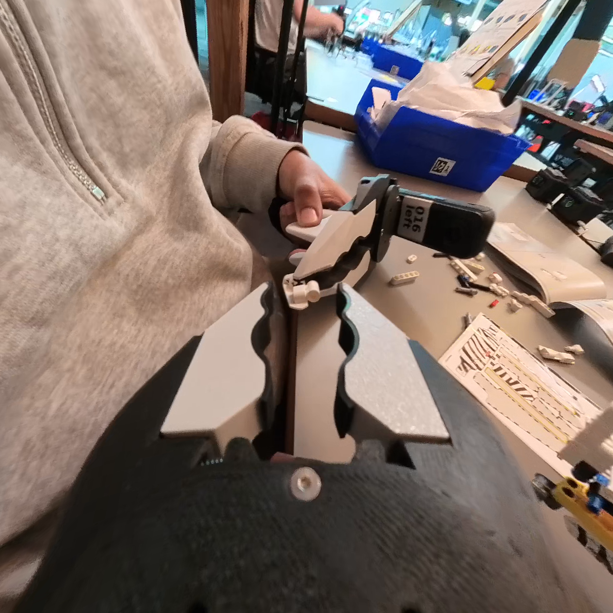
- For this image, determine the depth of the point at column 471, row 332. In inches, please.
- roughly 10.0 inches
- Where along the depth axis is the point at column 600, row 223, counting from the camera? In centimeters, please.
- roughly 61.3 centimeters
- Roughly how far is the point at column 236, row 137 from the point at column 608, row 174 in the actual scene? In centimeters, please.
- roughly 247.5 centimeters
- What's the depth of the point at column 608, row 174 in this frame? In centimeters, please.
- roughly 161.2 centimeters
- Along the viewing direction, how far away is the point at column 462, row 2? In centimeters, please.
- roughly 395.5 centimeters
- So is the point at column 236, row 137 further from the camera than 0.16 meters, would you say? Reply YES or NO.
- YES
